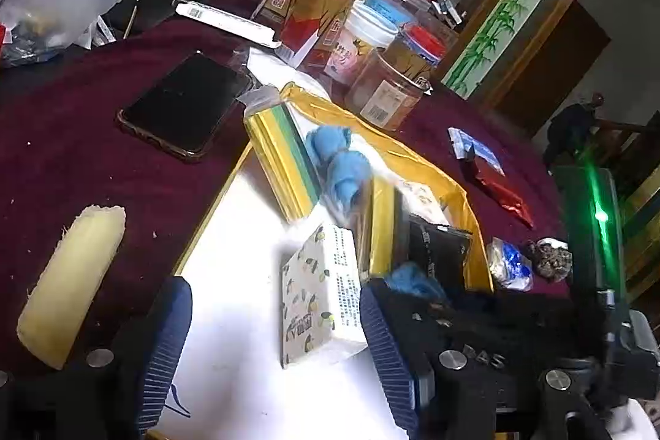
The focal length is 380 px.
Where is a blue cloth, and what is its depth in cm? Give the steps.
Location: (344, 168)
Endpoints: (322, 177), (364, 157)
Size in the image = √((364 - 322)² + (177 - 157)²) = 47 px
Physical size ≈ 4.0 cm
Depth = focal length × physical size / size in the image = 380 × 4.0 / 47 = 32.3 cm
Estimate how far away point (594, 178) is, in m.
0.121
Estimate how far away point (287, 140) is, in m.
0.274
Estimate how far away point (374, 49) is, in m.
0.449
